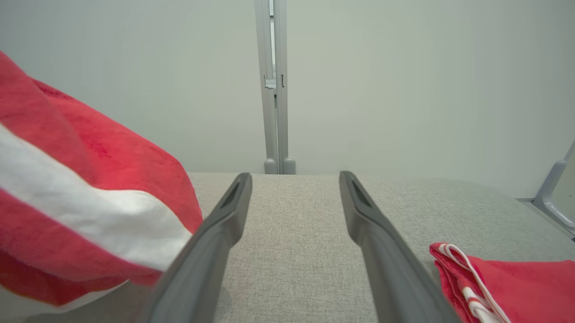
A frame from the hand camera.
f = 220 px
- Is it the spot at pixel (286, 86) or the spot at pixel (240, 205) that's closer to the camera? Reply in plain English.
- From the camera's viewpoint, the closer of the spot at pixel (286, 86) and the spot at pixel (240, 205) is the spot at pixel (240, 205).
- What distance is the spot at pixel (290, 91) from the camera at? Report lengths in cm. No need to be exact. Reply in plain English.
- From where the picture was taken, the spot at pixel (290, 91) is about 62cm away.
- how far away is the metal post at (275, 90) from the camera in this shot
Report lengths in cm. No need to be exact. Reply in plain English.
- The metal post at (275, 90) is at a depth of 62cm.
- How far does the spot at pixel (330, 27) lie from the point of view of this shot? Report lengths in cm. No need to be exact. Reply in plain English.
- The spot at pixel (330, 27) has a depth from the camera of 54cm.
